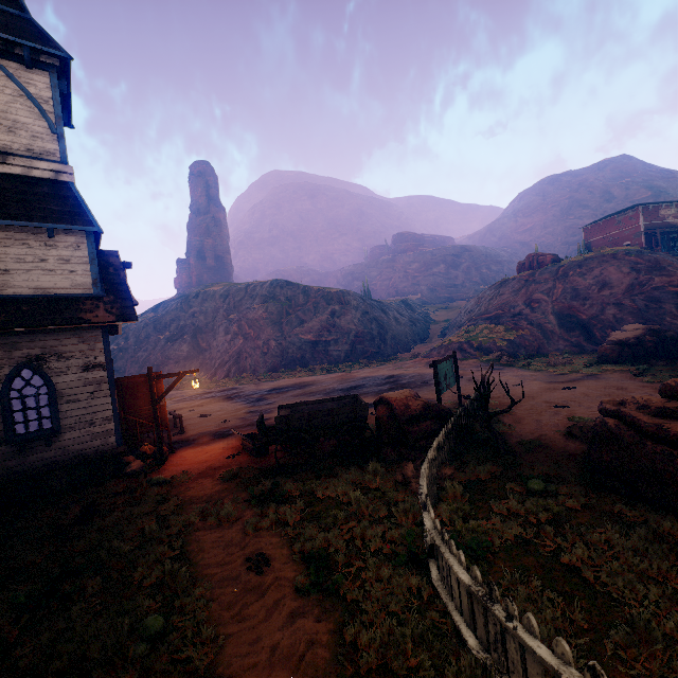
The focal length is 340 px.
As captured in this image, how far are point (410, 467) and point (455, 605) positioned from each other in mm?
3667

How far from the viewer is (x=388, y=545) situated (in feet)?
17.7

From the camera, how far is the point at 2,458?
9.27 m

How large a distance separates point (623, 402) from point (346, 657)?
24.3ft

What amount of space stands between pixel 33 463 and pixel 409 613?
1094cm

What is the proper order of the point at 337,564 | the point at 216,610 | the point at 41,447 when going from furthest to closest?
1. the point at 41,447
2. the point at 337,564
3. the point at 216,610

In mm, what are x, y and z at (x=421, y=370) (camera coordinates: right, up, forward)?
(6679, -2542, 27578)

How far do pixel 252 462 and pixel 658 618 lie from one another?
9.49 m

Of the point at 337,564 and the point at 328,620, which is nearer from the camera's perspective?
the point at 328,620

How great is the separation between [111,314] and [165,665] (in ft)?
31.0

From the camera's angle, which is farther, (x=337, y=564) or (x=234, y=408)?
(x=234, y=408)

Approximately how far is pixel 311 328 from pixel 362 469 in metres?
32.6

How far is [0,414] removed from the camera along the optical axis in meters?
9.30

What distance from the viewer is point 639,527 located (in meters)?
5.57

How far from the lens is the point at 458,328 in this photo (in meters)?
37.2

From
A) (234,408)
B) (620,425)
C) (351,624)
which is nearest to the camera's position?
(351,624)

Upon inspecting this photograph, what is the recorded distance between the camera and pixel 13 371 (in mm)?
9461

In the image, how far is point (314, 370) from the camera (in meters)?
35.6

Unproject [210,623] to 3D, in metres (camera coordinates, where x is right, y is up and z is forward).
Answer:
(-1.77, -3.91, 4.66)

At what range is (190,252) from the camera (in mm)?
68812

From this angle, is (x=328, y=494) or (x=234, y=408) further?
(x=234, y=408)

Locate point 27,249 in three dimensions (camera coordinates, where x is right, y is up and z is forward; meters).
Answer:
(-9.08, 2.61, 9.87)

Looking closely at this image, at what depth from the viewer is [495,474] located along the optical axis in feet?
26.3
